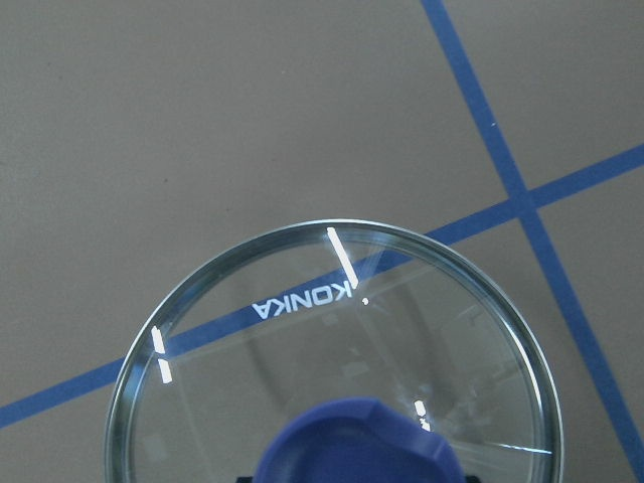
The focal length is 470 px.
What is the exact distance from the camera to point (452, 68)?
0.795 ft

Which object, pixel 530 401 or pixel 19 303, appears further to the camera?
pixel 19 303

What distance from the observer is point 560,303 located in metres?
0.234

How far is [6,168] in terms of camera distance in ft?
0.825

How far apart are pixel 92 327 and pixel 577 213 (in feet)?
0.841

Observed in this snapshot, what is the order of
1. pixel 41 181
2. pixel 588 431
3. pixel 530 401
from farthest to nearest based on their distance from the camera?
1. pixel 41 181
2. pixel 588 431
3. pixel 530 401

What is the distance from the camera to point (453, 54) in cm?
24.3

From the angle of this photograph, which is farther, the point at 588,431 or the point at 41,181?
the point at 41,181

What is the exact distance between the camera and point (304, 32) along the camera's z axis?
247 mm

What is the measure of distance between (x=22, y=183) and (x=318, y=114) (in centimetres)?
16.3

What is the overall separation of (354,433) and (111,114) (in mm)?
205

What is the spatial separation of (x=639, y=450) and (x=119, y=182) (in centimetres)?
29.7

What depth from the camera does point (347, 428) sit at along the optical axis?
0.492 ft

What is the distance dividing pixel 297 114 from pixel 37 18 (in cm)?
15.4

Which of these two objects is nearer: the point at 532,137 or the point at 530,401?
the point at 530,401

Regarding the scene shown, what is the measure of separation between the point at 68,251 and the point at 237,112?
11.6 centimetres

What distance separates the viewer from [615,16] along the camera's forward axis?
0.239m

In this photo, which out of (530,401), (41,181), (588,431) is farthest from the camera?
(41,181)

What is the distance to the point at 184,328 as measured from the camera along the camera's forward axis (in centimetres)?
24.1

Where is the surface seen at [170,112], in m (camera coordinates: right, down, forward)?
(-0.081, -0.070, 0.248)

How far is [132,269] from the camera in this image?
0.245 m

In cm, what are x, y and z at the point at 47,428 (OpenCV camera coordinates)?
(-14.4, 9.7, 24.4)

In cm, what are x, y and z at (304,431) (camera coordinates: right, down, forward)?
(-0.6, 6.1, 15.2)
